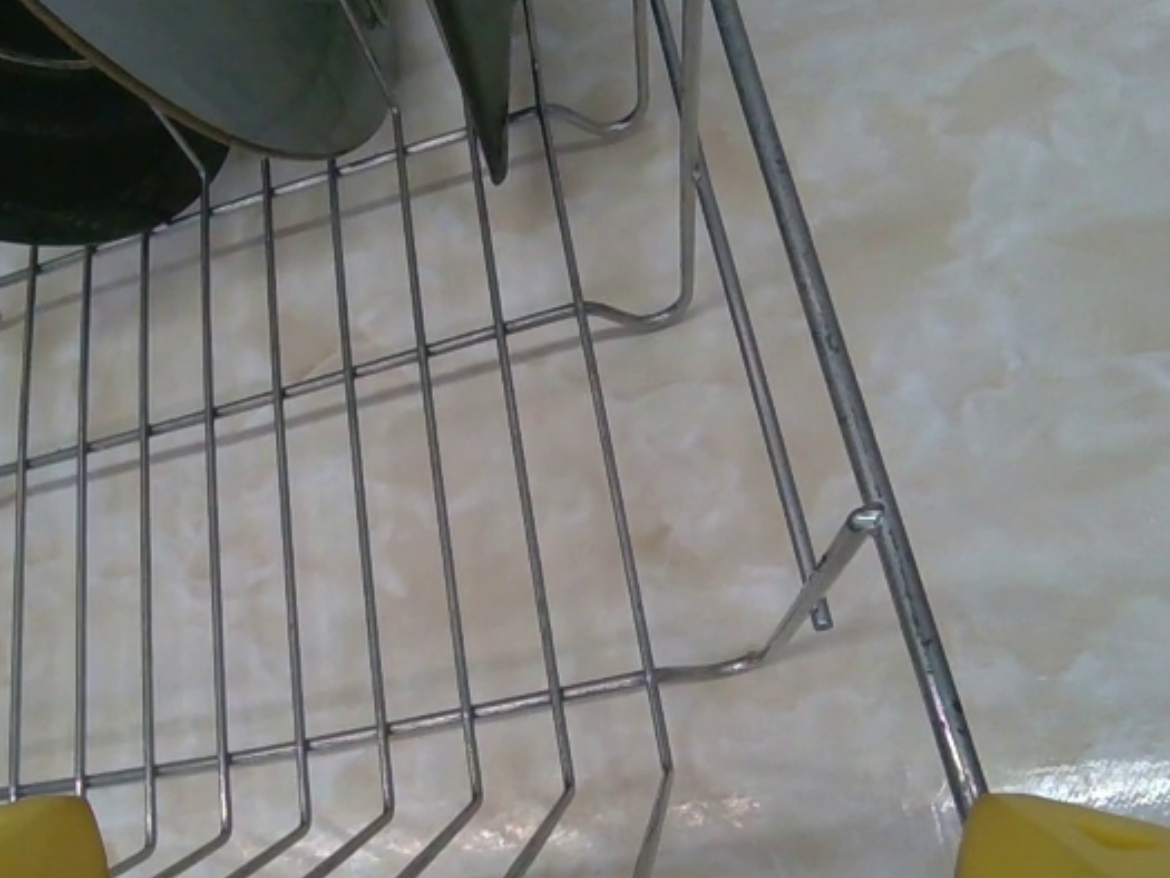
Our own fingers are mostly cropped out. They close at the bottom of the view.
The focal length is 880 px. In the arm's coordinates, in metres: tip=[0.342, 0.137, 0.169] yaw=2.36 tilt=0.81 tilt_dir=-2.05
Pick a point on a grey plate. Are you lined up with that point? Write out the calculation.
Grey plate: pixel (246, 52)
Where the gripper would land, going straight down: (703, 809)
Offset right in the picture ≈ -0.105 m
Offset up in the picture ≈ 0.205 m
Picture right, in the arm's axes = (cos(yaw), sin(yaw)) = (cos(2.36), sin(2.36)) = (-0.710, 0.704)
Picture up, in the arm's axes = (-sin(yaw), cos(yaw)) = (-0.704, -0.710)
Move = offset right * picture right + offset up * picture up = -0.105 * (-0.710, 0.704) + 0.205 * (-0.704, -0.710) = (-0.070, -0.219) m
Goal = tip + move = (0.342, 0.137) + (-0.070, -0.219) = (0.272, -0.082) m
Distance to move = sqrt((-0.070)^2 + (-0.219)^2) = 0.230 m
Lined up (within 0.02 m)? 0.230 >= 0.02, so no
